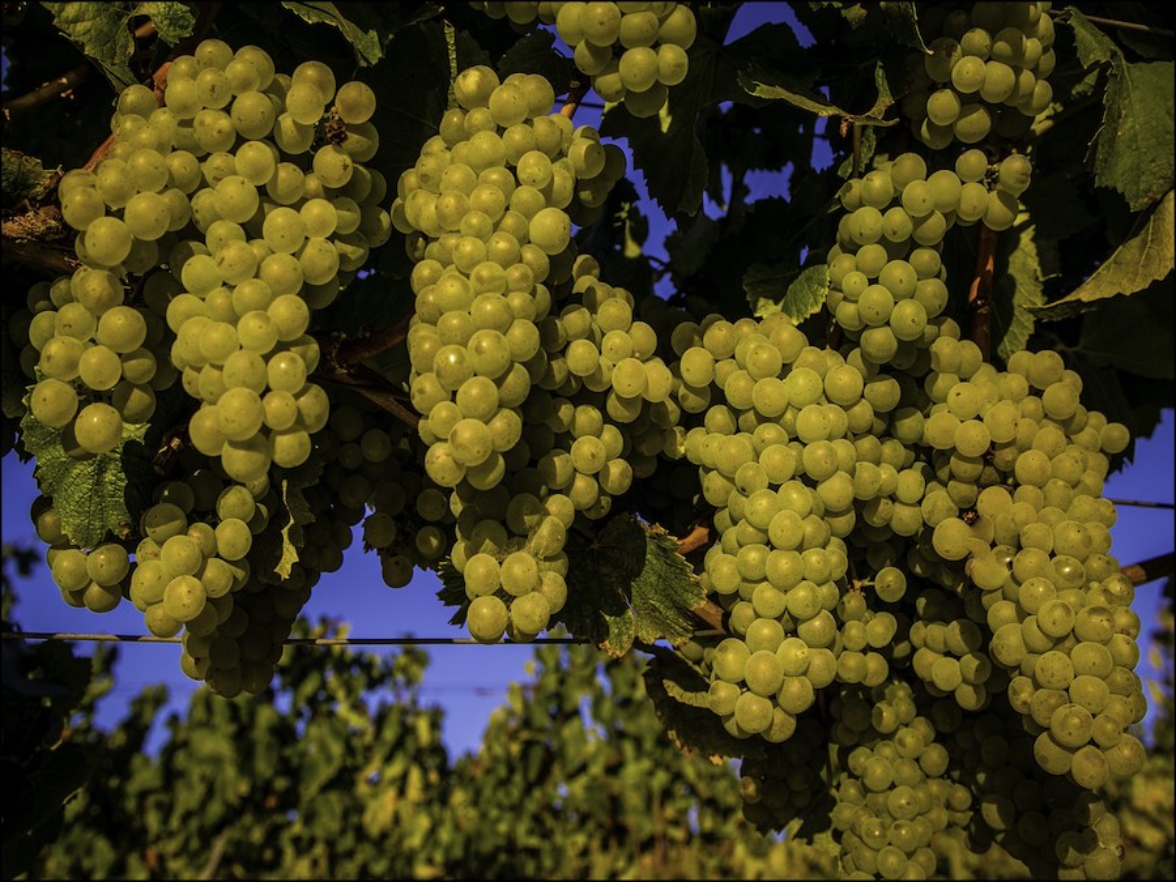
the brown twig located at (983, 292) distance to camera ... 458 millimetres
the grape leaf located at (677, 128) depth estimate ... 470 millimetres
true distance the brown twig located at (983, 292) to the grape leaf located at (677, 128) ... 110 millimetres
